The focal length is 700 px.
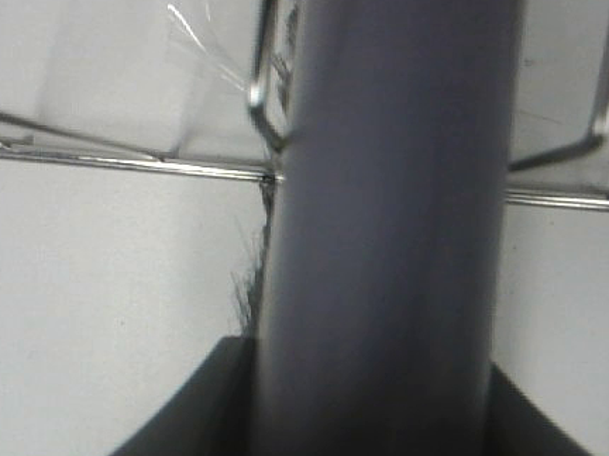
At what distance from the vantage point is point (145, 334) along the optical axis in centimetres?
18.8

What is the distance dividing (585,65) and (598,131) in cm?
1.7

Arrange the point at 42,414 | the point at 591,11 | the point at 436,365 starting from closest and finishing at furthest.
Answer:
the point at 436,365 < the point at 591,11 < the point at 42,414

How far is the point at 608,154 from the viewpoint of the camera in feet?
0.57

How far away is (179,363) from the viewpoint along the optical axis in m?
0.19

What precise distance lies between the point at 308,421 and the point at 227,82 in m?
0.11

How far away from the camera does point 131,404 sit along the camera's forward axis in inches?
7.50

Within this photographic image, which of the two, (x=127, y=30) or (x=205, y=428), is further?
(x=127, y=30)

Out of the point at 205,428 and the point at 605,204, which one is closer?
the point at 205,428

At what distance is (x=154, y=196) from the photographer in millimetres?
184

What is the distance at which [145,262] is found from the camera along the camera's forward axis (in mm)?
186

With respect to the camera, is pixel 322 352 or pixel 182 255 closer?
pixel 322 352

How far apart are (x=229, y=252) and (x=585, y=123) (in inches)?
3.77

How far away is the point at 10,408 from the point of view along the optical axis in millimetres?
193

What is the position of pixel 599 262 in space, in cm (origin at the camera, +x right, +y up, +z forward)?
(7.5, -0.9, 17.6)

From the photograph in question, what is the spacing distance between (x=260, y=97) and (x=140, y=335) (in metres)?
0.07

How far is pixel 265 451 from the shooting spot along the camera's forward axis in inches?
3.56

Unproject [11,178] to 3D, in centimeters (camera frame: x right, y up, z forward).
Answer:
(-7.5, 1.3, 18.6)

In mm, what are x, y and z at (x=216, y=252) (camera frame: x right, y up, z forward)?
(-23, -6, 184)

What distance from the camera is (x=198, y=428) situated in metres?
0.09

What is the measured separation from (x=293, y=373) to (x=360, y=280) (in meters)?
0.01

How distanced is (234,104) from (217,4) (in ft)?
0.08

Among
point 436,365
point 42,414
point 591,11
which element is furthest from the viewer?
point 42,414
